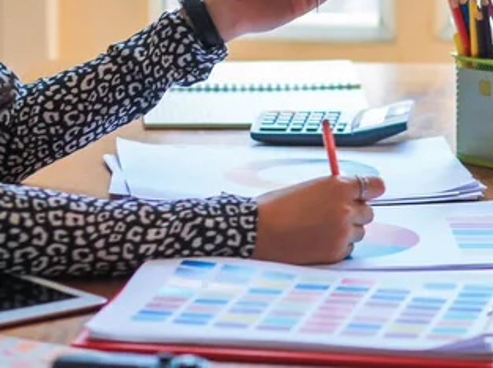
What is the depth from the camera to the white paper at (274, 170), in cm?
206.4
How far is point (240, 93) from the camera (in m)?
2.44
